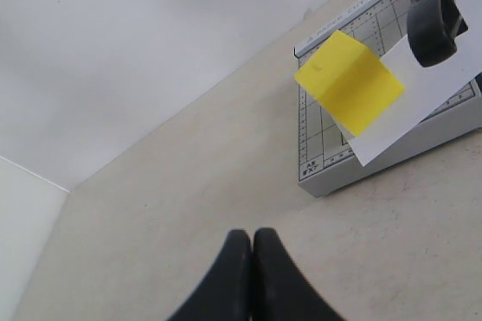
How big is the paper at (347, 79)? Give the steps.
Physical size ≈ 8.2 cm
Edges: (318, 50), (381, 113)
Size in pixels = sqrt((381 - 318)^2 + (113 - 50)^2) = 89 px
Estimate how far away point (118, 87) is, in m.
0.835
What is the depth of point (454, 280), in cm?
30.1
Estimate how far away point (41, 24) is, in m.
0.737
